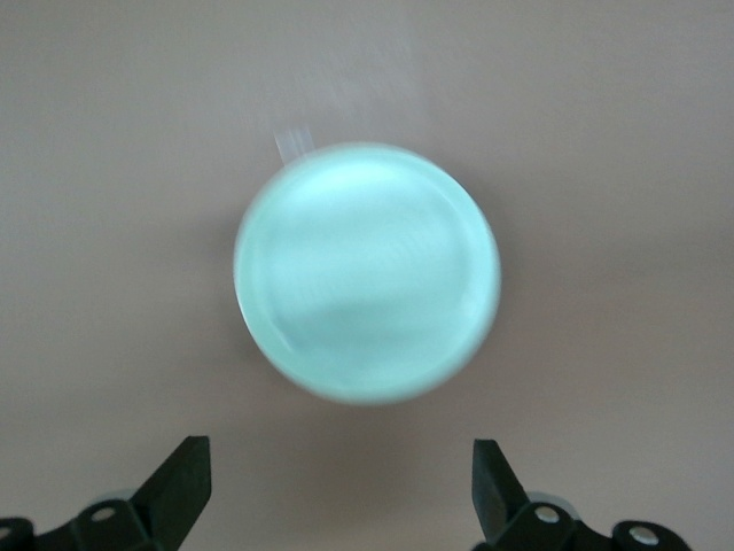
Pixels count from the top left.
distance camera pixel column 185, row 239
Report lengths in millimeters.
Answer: 312 millimeters
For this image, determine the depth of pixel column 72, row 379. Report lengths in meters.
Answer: 0.337 meters
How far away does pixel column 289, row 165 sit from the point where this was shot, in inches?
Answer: 11.9 inches
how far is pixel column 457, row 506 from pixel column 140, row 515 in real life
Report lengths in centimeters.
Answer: 34.0 centimeters
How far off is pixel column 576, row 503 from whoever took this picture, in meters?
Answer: 0.392 meters
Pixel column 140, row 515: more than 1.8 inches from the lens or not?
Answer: Yes
